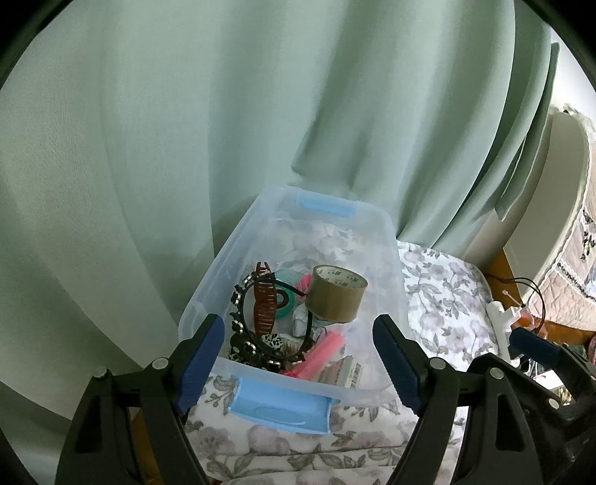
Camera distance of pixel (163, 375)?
Around 6.6cm
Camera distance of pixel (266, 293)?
Around 34.7cm
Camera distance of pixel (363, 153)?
Around 39.3cm
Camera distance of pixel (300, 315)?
Around 34.1cm
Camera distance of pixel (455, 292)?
Around 46.0cm
